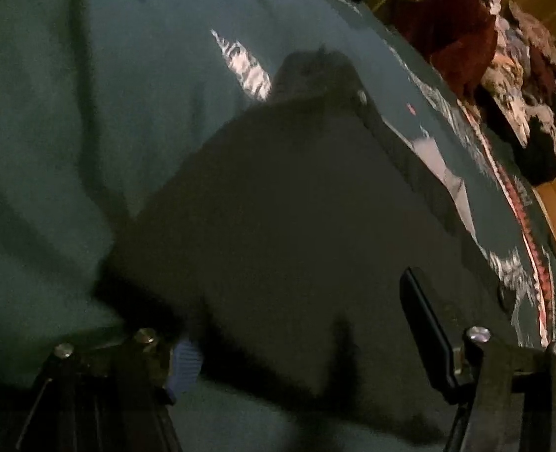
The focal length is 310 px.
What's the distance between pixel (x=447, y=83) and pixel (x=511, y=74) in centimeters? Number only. 46.2
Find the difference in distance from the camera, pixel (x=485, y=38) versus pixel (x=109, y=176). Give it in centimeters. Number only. 80.8
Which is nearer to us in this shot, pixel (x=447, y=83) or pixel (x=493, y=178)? pixel (x=493, y=178)
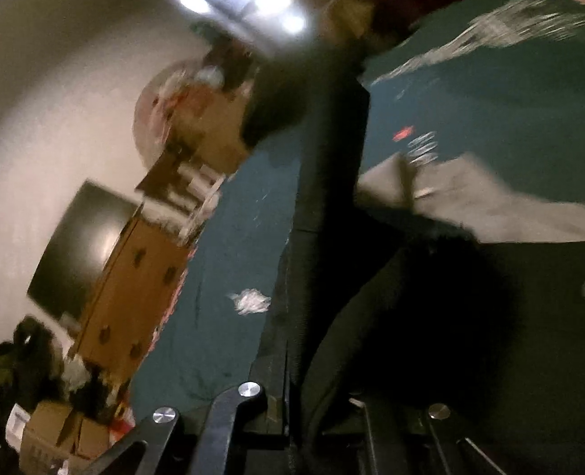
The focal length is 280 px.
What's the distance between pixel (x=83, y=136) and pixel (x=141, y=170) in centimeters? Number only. 56.4
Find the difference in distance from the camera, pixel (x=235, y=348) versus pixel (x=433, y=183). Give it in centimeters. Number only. 12.1
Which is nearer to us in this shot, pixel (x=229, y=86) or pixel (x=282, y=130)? pixel (x=282, y=130)
